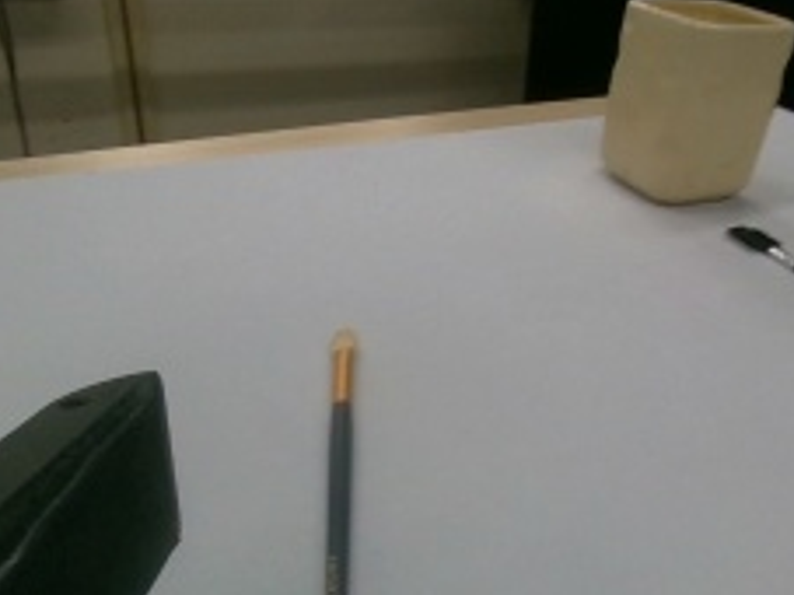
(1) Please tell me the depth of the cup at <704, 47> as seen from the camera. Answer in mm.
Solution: 427
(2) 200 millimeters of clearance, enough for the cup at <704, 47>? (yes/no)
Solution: yes
